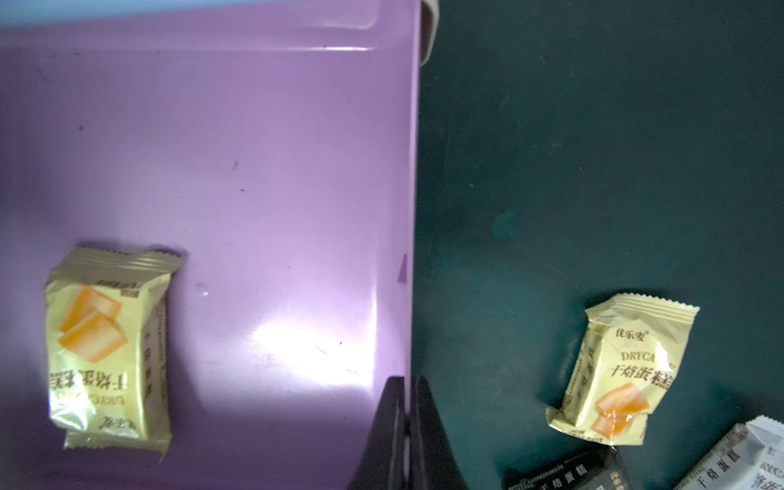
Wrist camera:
[INFO] object length the yellow packet seen at (x=624, y=373): 8 centimetres
[INFO] the yellow packet seen at (x=624, y=373) distance from viewpoint: 14 centimetres
